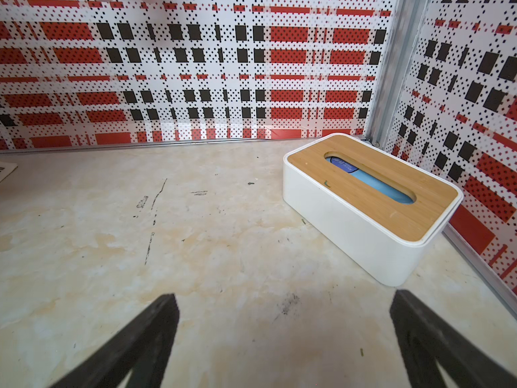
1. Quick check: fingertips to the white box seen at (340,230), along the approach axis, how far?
Looks like 13.2 centimeters.
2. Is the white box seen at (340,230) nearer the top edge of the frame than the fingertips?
Yes.
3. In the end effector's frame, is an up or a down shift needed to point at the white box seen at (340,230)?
Shift down.
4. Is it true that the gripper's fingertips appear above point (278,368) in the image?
Yes.
